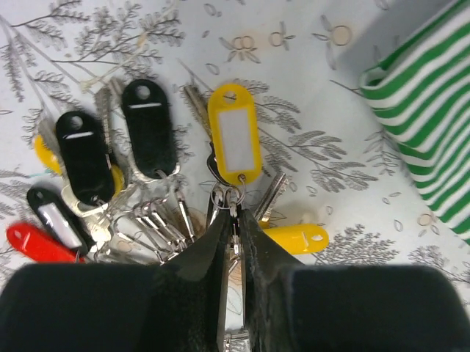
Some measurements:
<question>In a mirrored copy of this image, which would be further left, the black-tagged key seen at (145, 110) or the small red-tagged key seen at (25, 237)?</question>
<answer>The black-tagged key.</answer>
<question>In a left-right flipped copy of this picture, which side would the small red-tagged key seen at (25, 237) be on relative to the black-tagged key seen at (145, 110), right or left?</question>
<answer>Right.</answer>
<question>Sweeping a ruler's edge top-to-bottom across the picture, which object does it meet first, the small red-tagged key seen at (25, 237) or the black-tagged key seen at (145, 110)?</question>
<answer>The black-tagged key.</answer>
